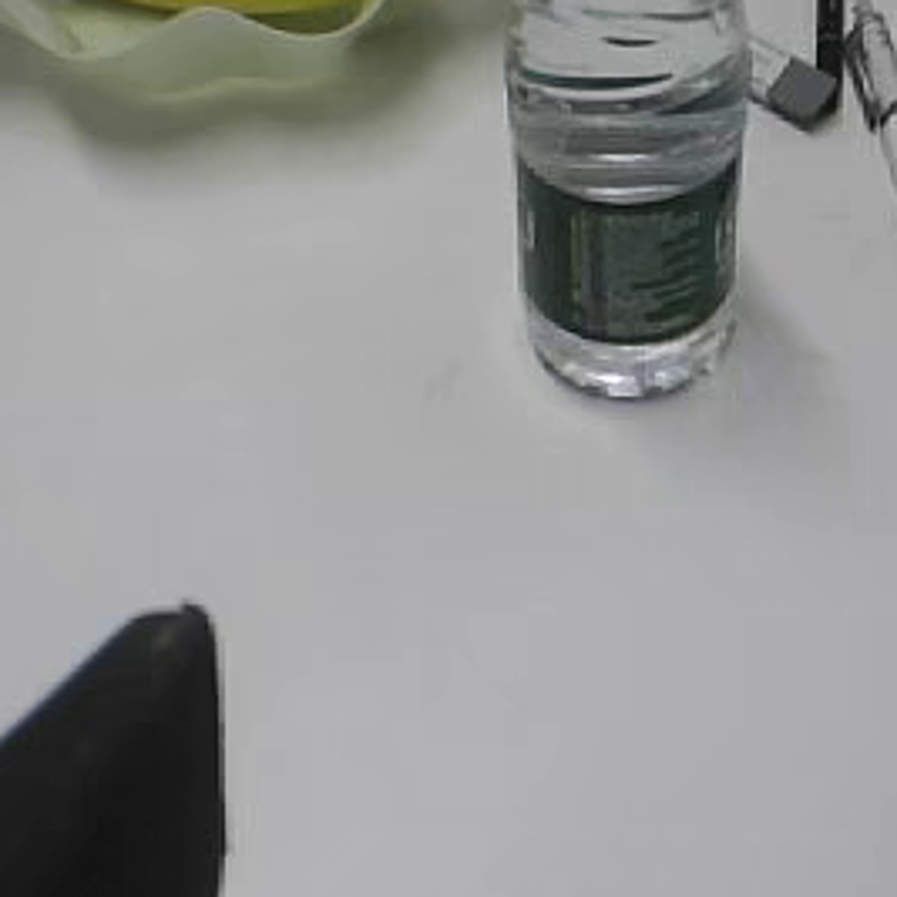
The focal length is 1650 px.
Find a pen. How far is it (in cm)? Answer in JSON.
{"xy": [875, 62], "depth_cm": 52.9}
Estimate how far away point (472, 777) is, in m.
0.38
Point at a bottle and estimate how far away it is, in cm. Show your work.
Pixel: (629, 52)
Edges: (508, 75), (747, 75)
Size in the image = 747 - 508 = 239 px
Real size ≈ 5.5 cm
Depth = focal length * real size / size in the image = 1650 * 5.5 / 239 = 38.0 cm
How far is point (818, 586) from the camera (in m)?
0.41
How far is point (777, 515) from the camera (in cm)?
42.4
